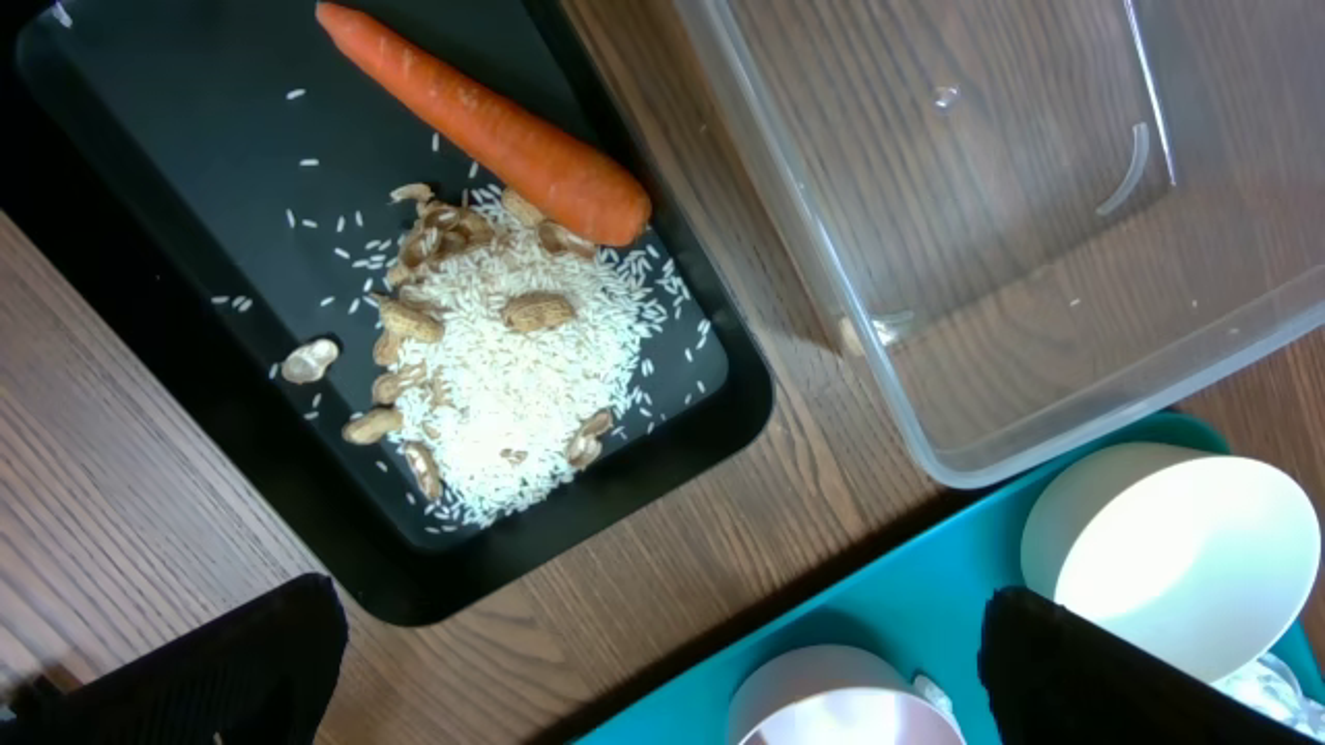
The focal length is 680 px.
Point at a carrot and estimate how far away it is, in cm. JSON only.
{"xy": [586, 193], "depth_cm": 23.8}
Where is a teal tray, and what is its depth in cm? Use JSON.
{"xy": [903, 609], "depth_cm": 33.7}
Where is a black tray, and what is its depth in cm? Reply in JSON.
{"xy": [158, 226], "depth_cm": 25.4}
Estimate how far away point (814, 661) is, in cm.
32.1
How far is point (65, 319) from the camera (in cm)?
26.3
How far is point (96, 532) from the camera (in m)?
0.290
